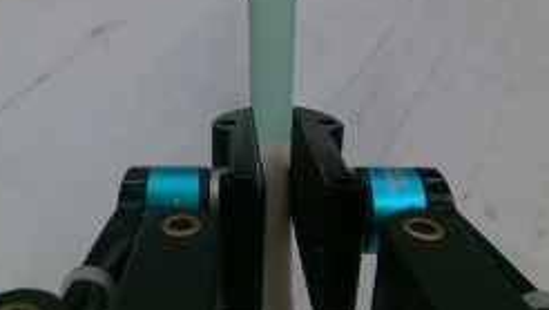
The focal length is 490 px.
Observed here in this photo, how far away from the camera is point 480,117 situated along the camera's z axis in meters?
0.202

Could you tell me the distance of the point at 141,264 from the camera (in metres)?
0.058

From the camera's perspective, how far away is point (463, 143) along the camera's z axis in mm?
192

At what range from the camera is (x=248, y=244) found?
0.079m

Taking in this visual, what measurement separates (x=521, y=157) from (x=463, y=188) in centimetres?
3.1

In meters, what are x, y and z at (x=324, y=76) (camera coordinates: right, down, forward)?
(0.020, -0.033, 0.204)

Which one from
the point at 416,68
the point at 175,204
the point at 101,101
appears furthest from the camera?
the point at 416,68

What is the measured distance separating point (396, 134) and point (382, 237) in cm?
12.3

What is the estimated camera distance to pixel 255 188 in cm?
7.8

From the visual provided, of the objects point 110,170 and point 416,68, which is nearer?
point 110,170

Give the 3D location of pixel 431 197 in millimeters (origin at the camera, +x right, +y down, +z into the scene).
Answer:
(25, 7, 81)

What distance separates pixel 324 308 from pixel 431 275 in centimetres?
2.5

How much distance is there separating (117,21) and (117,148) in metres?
0.072

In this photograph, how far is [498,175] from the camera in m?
0.185

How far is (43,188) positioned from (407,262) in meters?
0.129

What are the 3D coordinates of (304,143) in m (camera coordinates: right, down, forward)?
(0.005, -0.002, 0.092)

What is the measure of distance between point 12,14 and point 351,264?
19.6 centimetres

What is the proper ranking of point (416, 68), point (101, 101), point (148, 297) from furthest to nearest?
point (416, 68) → point (101, 101) → point (148, 297)

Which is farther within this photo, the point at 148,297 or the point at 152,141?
the point at 152,141

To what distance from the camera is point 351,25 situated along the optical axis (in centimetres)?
22.8

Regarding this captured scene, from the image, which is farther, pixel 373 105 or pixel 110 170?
pixel 373 105

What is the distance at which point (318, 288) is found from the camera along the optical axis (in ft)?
0.271

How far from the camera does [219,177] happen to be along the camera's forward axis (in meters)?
0.081
